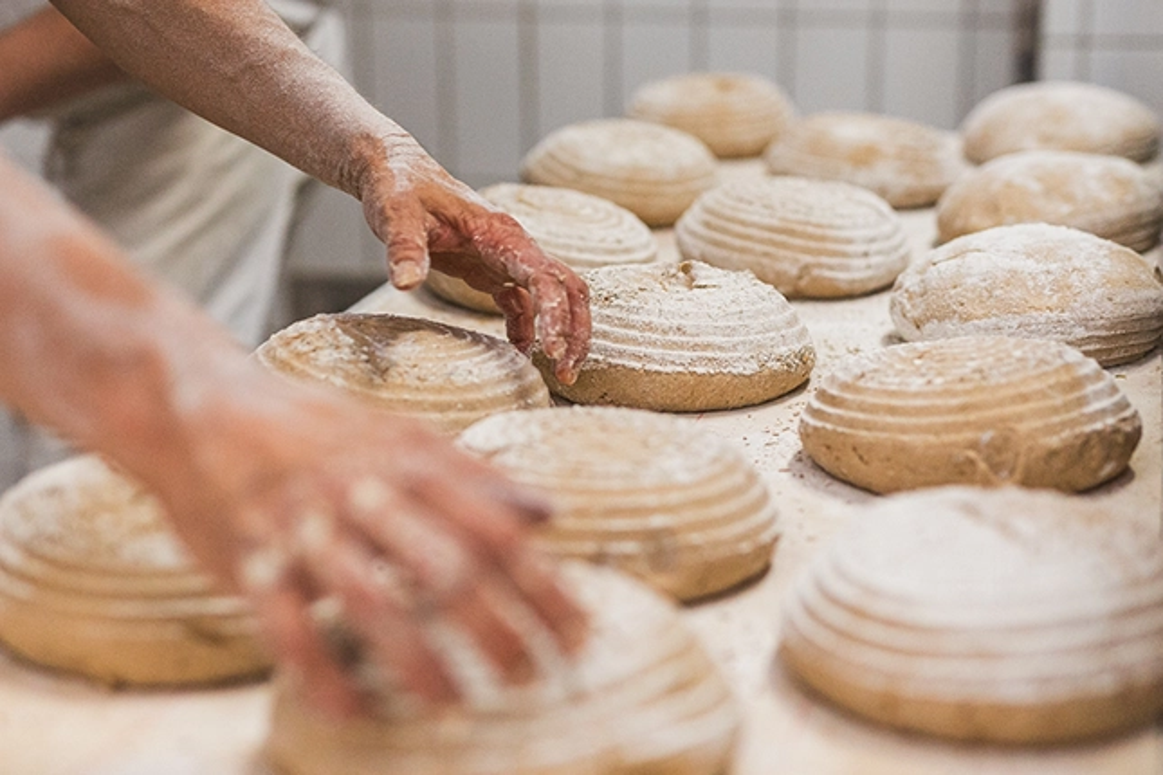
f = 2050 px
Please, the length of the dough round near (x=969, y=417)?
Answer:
0.7 feet.
